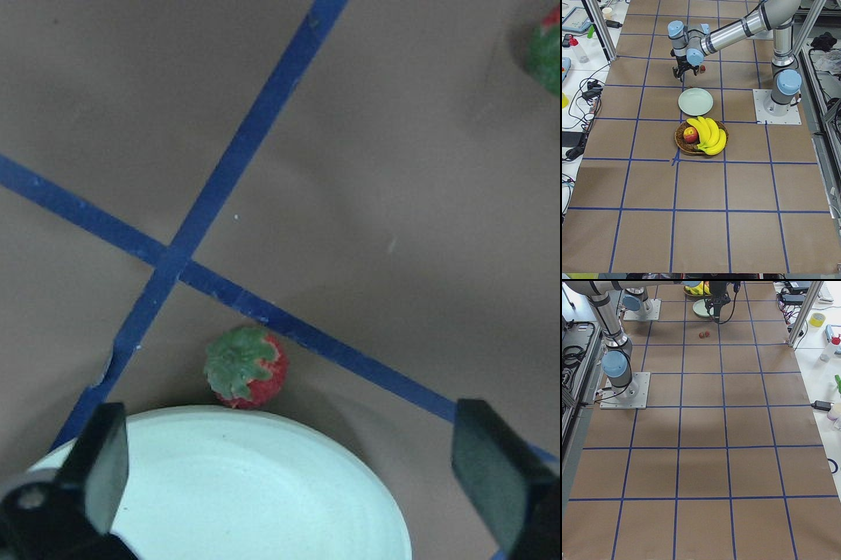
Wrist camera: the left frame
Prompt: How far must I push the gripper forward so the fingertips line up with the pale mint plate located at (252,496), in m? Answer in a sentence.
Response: Looking down the gripper's axis, the fingertips are behind the pale mint plate located at (252,496) by 0.074m.

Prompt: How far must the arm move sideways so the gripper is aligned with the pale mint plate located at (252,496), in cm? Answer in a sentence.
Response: Compared with the fingertips, the pale mint plate located at (252,496) sits off to the side by 1.2cm to the left.

